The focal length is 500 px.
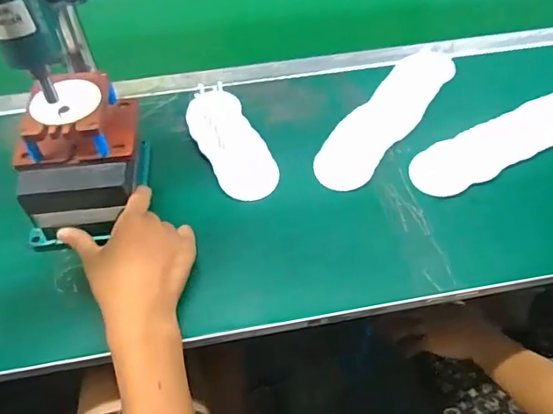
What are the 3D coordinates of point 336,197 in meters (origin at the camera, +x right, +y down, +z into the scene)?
(0.064, -0.010, 0.524)

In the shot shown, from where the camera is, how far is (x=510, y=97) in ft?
1.97

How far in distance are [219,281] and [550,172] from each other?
1.218ft

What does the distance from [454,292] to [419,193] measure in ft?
0.40

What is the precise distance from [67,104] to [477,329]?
1.889ft

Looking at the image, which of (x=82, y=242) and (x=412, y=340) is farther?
(x=412, y=340)

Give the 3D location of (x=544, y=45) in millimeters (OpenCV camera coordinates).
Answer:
(376, -227, 695)

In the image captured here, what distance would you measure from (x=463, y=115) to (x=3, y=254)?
51.8 centimetres

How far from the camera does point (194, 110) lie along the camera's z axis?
605 mm

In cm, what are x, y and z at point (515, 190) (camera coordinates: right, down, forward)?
(25.0, -1.7, 51.9)

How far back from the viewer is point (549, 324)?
64.4 cm

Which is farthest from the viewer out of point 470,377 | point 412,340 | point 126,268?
point 412,340

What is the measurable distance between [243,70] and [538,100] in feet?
1.22

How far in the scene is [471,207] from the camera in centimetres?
51.0

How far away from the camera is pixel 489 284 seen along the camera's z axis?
452 mm

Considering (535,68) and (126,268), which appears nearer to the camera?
(126,268)

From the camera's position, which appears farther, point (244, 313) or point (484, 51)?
point (484, 51)

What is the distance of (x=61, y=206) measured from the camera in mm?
473

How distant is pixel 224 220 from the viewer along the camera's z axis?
1.692ft

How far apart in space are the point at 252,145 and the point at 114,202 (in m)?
0.16

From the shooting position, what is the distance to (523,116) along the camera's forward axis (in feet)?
1.90

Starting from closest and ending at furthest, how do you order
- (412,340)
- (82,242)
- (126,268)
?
(126,268)
(82,242)
(412,340)

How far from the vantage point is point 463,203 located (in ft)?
1.68
